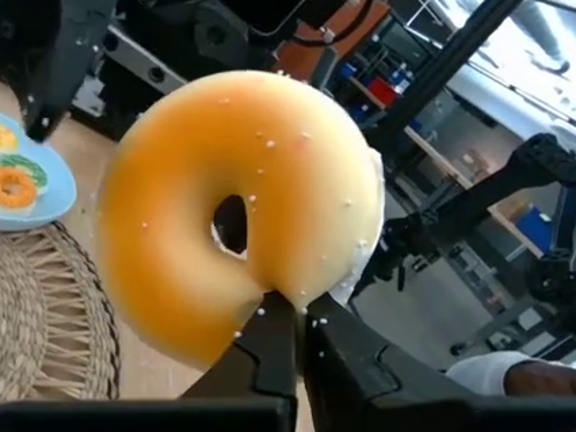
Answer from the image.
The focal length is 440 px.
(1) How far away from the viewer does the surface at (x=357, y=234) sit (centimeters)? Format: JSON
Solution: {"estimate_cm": 10.2}
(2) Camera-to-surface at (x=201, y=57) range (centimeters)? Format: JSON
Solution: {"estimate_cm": 18.1}
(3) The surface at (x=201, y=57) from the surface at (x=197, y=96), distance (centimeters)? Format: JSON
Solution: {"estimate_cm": 7.9}
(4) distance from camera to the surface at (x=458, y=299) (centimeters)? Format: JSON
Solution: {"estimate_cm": 431.2}
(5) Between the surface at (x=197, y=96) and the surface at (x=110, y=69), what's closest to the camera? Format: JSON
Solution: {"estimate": "surface at (x=197, y=96)"}
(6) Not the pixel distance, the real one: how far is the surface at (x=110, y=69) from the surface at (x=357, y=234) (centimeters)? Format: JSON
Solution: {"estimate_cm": 13.0}
